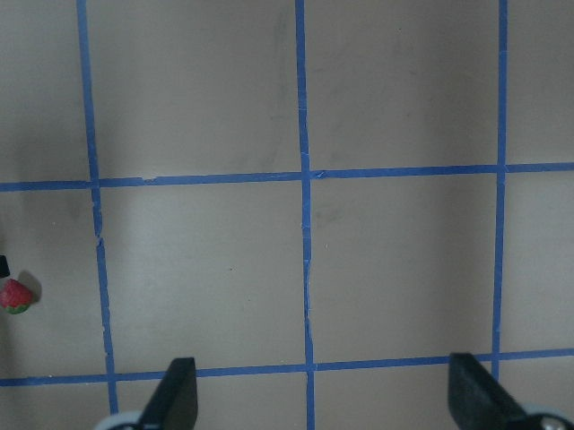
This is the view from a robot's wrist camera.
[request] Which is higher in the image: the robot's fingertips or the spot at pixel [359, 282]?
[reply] The spot at pixel [359, 282].
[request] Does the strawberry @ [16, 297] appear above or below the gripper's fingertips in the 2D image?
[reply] Above.
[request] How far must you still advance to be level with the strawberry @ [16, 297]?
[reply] Approx. 30.3 cm.
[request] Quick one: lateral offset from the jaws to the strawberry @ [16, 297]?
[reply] Left by 32.5 cm.
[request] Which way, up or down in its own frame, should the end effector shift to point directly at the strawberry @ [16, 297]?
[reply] Down.
